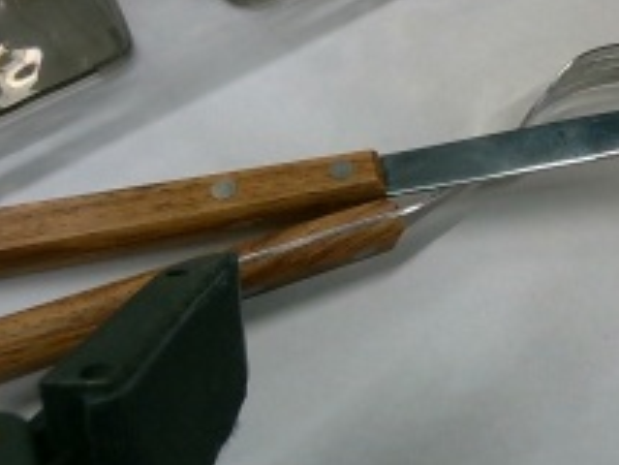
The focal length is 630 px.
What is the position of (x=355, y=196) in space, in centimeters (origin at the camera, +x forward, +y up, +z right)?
(15.0, 0.9, 1.1)

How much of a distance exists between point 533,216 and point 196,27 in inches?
4.78

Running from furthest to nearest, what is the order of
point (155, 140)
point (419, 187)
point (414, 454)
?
point (155, 140)
point (419, 187)
point (414, 454)

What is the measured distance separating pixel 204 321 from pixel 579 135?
10.9 cm

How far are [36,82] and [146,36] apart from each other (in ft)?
0.123

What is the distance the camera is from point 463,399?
5.22 inches

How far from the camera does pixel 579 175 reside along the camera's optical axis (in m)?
0.164

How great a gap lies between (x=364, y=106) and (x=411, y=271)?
57mm

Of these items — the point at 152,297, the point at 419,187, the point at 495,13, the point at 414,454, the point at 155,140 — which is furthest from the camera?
the point at 495,13

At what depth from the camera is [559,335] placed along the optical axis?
13.8cm

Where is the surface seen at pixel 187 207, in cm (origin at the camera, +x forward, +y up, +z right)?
(15.2, 0.6, -2.7)

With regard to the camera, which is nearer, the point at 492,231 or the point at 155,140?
the point at 492,231

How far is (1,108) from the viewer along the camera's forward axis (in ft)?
0.607

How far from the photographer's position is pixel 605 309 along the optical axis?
141 millimetres

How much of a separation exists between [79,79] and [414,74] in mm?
96

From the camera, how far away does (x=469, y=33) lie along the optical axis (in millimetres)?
200

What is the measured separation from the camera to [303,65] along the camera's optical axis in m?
0.196

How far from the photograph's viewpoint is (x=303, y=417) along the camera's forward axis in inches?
5.29

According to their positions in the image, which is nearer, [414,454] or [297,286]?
[414,454]

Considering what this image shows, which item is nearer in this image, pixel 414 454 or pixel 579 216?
pixel 414 454

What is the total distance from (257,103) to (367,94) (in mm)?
32

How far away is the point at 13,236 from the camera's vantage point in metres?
0.154

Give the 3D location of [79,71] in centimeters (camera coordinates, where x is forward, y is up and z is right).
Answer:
(19.2, 4.5, -6.3)
